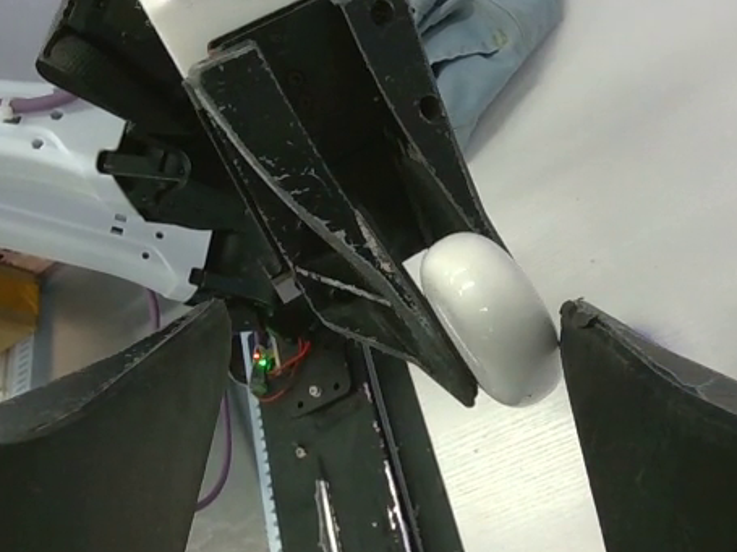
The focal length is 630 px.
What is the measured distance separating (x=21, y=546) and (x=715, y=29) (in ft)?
1.889

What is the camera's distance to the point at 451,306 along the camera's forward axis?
0.515ft

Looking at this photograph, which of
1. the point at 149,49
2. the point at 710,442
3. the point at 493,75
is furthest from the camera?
the point at 493,75

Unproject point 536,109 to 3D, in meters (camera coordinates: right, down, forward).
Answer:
(0.153, -0.151, 0.557)

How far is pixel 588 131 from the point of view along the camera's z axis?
52.1cm

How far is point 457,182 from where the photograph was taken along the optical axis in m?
0.187

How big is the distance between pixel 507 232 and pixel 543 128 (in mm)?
101

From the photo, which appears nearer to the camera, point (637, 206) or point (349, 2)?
point (349, 2)

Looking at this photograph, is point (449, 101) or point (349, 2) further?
point (449, 101)

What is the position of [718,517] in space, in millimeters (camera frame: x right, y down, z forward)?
(42, 29, 76)

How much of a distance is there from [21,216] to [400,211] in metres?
0.325

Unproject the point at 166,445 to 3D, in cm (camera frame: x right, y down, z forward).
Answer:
(-3.4, 2.9, 11.1)

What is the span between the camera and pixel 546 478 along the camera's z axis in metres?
0.445

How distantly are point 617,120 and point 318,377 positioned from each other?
1.113 feet

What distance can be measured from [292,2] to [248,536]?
0.486m

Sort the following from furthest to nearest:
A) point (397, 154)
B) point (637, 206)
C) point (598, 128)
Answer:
point (598, 128), point (637, 206), point (397, 154)

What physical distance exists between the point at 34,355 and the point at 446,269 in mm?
825

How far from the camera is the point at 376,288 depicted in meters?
0.195

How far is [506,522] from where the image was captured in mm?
451

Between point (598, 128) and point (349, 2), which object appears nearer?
point (349, 2)

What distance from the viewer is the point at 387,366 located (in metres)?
0.552

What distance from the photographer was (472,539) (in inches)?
18.07

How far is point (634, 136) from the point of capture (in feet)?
1.631
